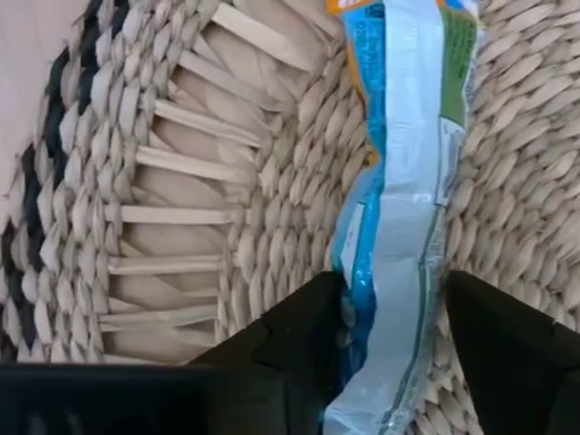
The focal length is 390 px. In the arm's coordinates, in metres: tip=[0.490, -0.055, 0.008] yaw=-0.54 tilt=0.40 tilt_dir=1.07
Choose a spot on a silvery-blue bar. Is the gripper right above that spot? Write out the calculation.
Silvery-blue bar: at (398, 181)
Going straight down, the gripper lands at: (382, 289)
Offset right in the image ~ 0.002 m
Offset up in the image ~ 0.027 m
Image right, in the arm's axes = (cos(yaw), sin(yaw)) = (cos(-0.54), sin(-0.54)) = (0.858, -0.514)
Image up, in the arm's axes = (-sin(yaw), cos(yaw)) = (0.514, 0.858)
Move = offset right * image right + offset up * image up = 0.002 * (0.858, -0.514) + 0.027 * (0.514, 0.858) = (0.016, 0.022) m
Goal = tip + move = (0.490, -0.055) + (0.016, 0.022) = (0.506, -0.033) m
Length of the move = sqrt(0.016**2 + 0.022**2) = 0.027 m
Lined up (within 0.02 m)? 0.027 >= 0.02, so no
